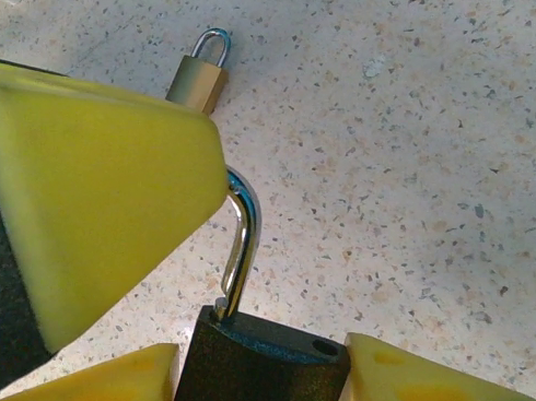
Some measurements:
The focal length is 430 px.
> Which direction should the silver shackle be pushed, away from the camera or toward the camera, so it ends up the same distance from the lens as the brass padlock?
away from the camera
> Zoomed in at the bottom of this image and scrolling up, which of the brass padlock or the silver shackle comes into view first?
the silver shackle
> Leaving out the nearer of the brass padlock and the silver shackle to the camera, is the brass padlock the one left?
yes
